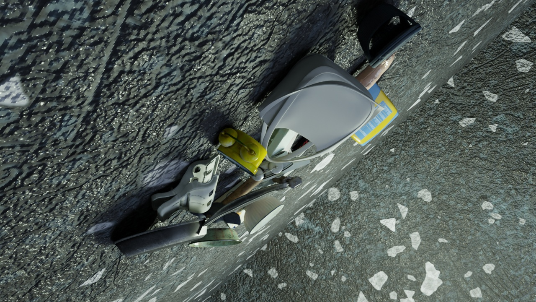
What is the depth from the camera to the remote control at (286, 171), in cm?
104.6
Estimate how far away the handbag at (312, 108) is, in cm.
70.6
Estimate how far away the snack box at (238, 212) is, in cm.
109.0
